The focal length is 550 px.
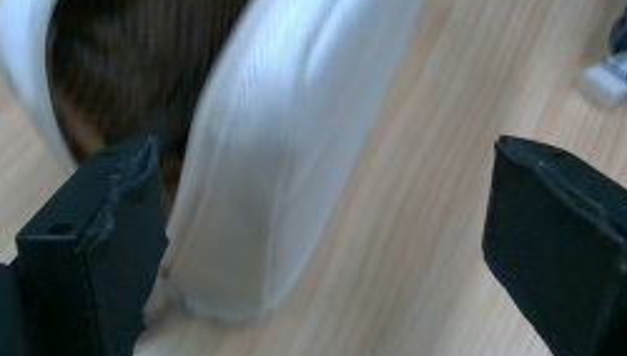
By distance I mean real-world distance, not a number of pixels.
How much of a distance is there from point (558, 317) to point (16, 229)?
0.178 metres

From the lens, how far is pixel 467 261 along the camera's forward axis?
0.625 feet

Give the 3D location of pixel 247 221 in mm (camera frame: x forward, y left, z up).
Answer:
(135, 17, -11)

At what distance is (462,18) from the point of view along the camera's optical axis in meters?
0.294

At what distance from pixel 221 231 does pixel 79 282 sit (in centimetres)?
6.8

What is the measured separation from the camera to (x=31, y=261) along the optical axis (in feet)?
0.230

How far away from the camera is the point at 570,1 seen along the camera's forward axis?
31.1cm

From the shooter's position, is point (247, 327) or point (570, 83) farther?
point (570, 83)

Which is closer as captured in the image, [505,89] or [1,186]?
[1,186]

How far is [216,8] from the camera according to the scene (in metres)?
0.166

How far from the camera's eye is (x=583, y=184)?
0.086 meters

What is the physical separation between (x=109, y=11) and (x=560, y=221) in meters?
0.122

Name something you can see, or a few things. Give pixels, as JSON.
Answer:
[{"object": "pouch", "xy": [297, 99]}]

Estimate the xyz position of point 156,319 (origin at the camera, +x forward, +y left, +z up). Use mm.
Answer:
(170, 50, -45)

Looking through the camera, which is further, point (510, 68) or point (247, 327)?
point (510, 68)

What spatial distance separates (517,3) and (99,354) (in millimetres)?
299

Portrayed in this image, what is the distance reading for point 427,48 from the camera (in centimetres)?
27.4

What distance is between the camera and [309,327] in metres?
0.171
